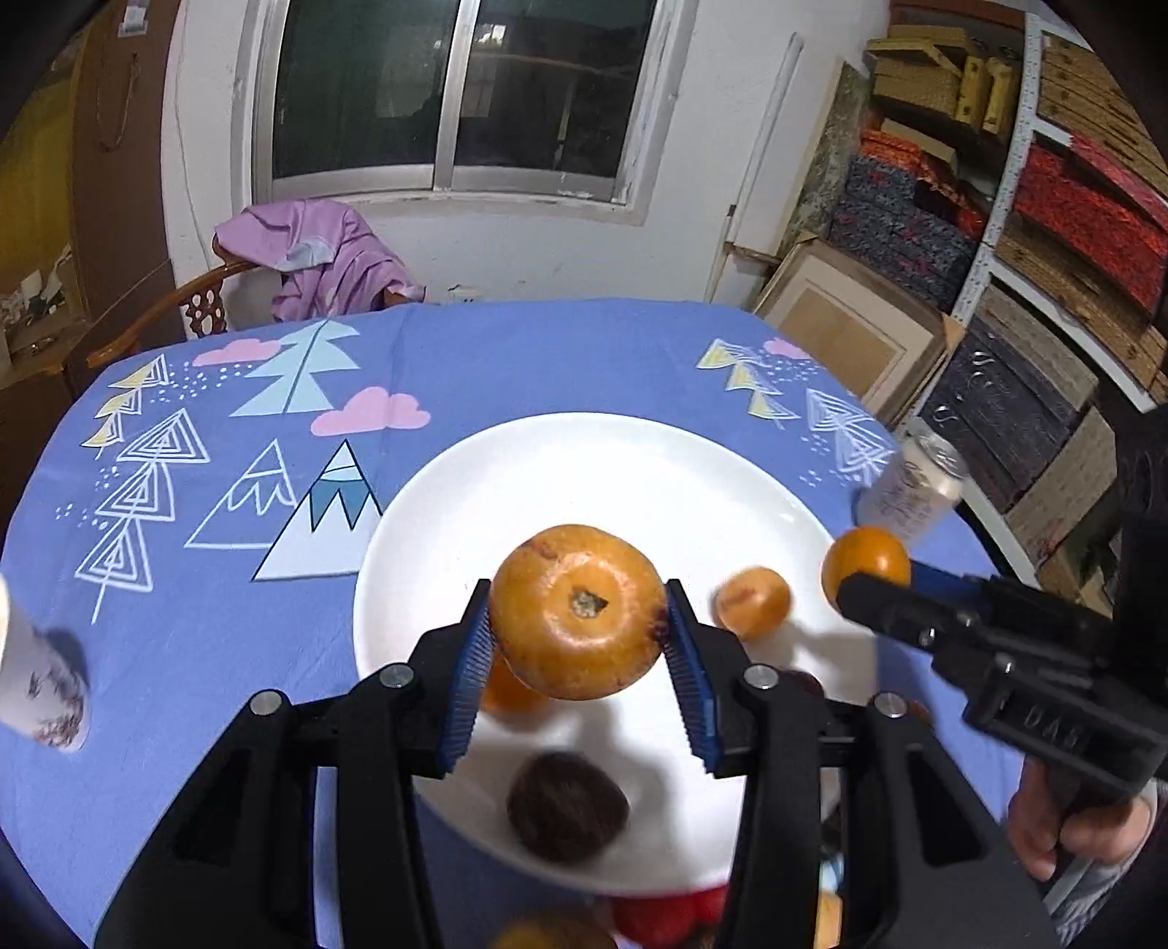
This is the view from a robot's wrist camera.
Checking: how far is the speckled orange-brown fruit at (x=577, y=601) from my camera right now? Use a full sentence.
Looking through the camera, the speckled orange-brown fruit at (x=577, y=601) is about 9.7 cm away.
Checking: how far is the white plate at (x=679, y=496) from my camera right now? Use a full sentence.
Looking through the camera, the white plate at (x=679, y=496) is about 27.2 cm away.
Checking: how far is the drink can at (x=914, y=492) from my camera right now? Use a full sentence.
Looking through the camera, the drink can at (x=914, y=492) is about 24.8 cm away.
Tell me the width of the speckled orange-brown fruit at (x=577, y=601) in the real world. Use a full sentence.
From the image, the width of the speckled orange-brown fruit at (x=577, y=601) is estimated at 4.1 cm.
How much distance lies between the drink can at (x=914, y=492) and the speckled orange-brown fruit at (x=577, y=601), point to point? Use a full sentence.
Taking depth into account, the drink can at (x=914, y=492) and the speckled orange-brown fruit at (x=577, y=601) are 28.0 cm apart.
